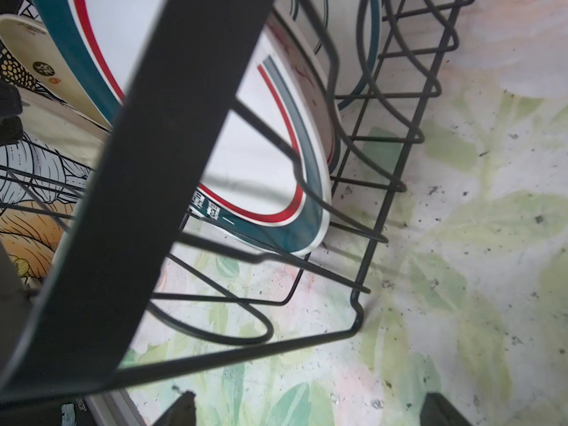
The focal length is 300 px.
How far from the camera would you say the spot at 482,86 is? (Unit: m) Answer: 0.169 metres
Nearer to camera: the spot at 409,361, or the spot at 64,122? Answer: The spot at 409,361
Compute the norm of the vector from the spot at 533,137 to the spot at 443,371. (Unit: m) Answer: 0.120 metres
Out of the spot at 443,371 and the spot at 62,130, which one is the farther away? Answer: The spot at 62,130
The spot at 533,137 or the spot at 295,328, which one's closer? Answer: The spot at 533,137
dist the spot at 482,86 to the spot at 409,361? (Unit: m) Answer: 0.152 metres
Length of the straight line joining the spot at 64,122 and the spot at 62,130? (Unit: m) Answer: 0.012 metres
